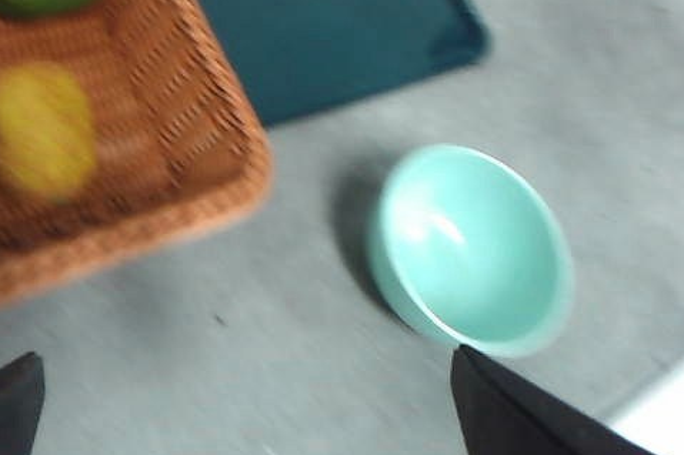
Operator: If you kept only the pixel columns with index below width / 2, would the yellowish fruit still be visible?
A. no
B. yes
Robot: B
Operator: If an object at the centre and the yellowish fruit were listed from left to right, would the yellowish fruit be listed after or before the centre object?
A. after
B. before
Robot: B
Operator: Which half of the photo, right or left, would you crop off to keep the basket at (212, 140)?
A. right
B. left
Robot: A
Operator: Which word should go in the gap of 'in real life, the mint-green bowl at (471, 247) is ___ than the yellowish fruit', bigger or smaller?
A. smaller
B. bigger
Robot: B
